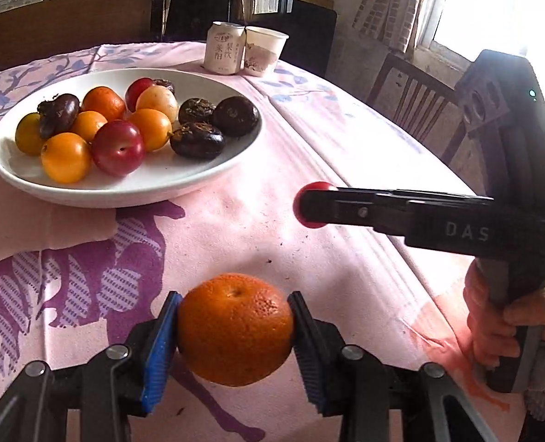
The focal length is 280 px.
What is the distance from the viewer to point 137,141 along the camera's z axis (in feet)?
0.574

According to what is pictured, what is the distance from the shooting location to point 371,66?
1318 mm

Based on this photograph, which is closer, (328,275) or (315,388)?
(315,388)

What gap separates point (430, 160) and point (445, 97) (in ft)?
1.852

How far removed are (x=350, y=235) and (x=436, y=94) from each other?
0.818 meters

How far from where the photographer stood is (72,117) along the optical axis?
0.528 ft

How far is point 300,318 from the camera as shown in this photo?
97 mm

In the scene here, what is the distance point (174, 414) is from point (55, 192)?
0.437 feet

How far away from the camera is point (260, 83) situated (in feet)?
1.388

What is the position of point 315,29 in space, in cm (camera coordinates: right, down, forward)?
(26.5, -102.4, 125.8)

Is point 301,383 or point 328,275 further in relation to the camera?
point 328,275

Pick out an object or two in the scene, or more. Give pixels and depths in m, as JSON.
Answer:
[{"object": "paper cup", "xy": [266, 51], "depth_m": 0.413}, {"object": "drink can", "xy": [224, 47], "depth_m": 0.393}, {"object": "white plate", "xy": [20, 171], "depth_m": 0.152}, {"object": "wooden chair", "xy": [418, 97], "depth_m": 0.778}, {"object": "red plum", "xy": [300, 204], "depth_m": 0.165}]

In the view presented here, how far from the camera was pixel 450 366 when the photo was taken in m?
0.149

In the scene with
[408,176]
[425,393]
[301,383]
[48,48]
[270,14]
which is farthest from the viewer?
[270,14]

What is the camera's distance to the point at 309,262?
18.9 cm

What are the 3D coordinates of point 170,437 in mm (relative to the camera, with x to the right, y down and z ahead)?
(-41, 96, 92)

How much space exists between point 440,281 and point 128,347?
231 mm

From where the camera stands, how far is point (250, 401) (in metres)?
0.115
